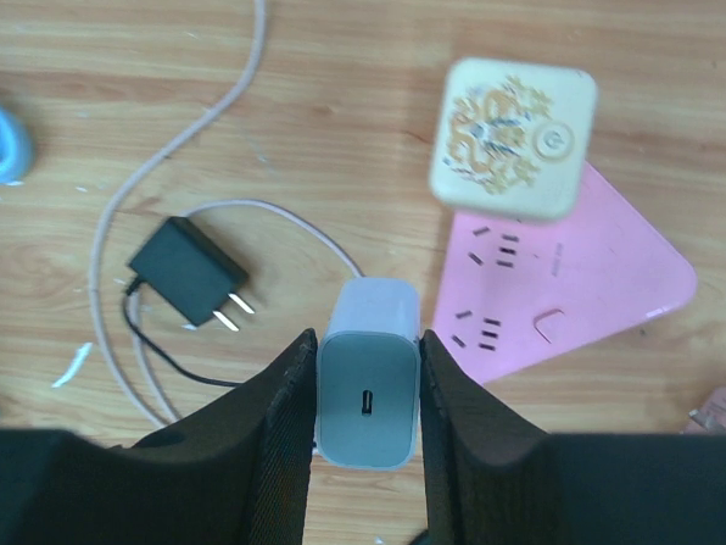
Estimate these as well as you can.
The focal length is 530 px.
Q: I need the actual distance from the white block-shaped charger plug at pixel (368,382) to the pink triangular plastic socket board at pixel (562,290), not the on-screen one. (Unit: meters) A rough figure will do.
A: The distance of the white block-shaped charger plug at pixel (368,382) from the pink triangular plastic socket board at pixel (562,290) is about 0.15 meters.
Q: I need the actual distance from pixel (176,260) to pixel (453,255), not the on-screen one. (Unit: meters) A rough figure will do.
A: The distance of pixel (176,260) from pixel (453,255) is about 0.14 meters.
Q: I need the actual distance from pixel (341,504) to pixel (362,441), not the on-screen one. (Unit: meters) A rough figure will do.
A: The distance of pixel (341,504) from pixel (362,441) is about 0.19 meters.
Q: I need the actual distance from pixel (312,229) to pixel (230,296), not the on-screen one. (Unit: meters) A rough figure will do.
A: The distance of pixel (312,229) from pixel (230,296) is about 0.06 meters.
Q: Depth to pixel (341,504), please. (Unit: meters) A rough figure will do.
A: The distance from the camera to pixel (341,504) is 0.30 meters.
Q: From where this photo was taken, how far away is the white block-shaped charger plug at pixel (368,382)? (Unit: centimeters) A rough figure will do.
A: The distance between the lens and the white block-shaped charger plug at pixel (368,382) is 13 centimeters.
